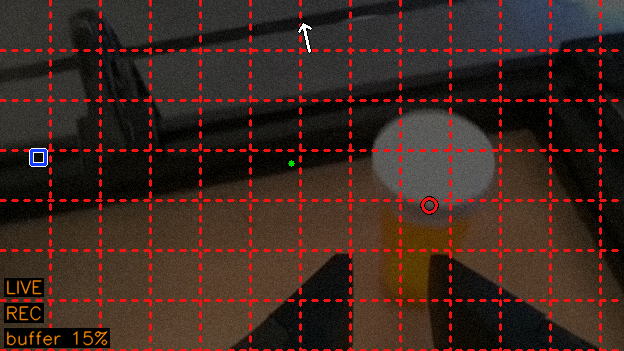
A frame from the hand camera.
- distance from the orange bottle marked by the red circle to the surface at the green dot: 0.09 m
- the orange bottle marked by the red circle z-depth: 0.10 m
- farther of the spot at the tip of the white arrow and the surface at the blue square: the spot at the tip of the white arrow
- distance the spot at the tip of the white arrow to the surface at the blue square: 1.44 m
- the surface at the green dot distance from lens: 0.18 m
